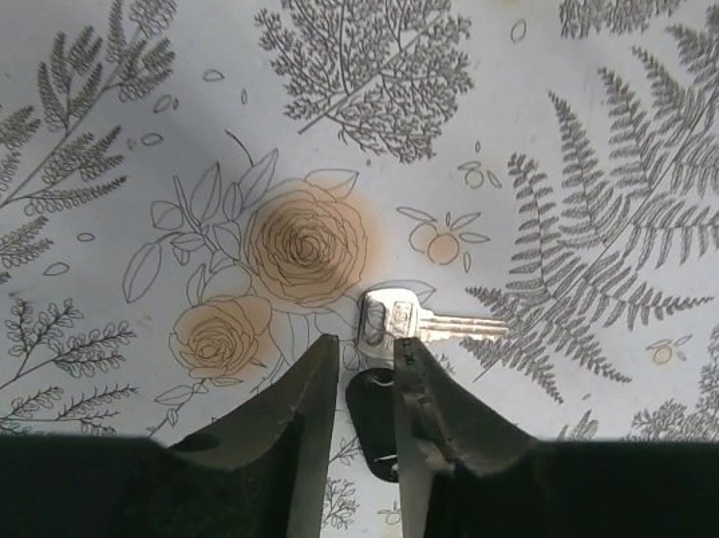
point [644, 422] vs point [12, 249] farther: point [644, 422]
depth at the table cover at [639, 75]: 0.16 meters
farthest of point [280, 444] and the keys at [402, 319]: the keys at [402, 319]
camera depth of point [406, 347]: 0.17 meters
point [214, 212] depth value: 0.16 meters
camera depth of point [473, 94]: 0.16 meters
